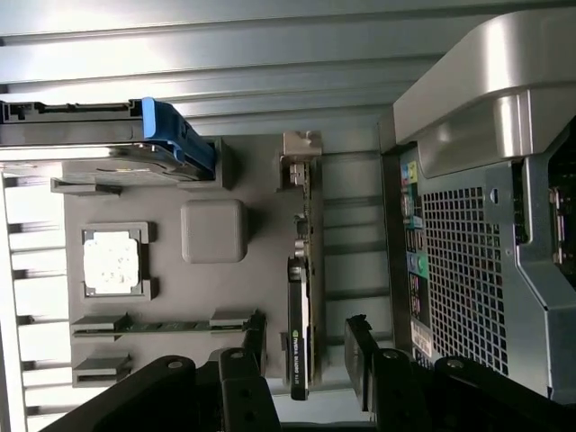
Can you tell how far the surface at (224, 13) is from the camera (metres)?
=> Roughly 0.303 metres from the viewpoint.
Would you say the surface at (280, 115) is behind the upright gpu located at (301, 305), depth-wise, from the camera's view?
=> Yes
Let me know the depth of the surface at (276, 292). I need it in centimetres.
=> Somewhere near 30.0 centimetres.
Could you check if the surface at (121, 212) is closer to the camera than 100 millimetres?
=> No
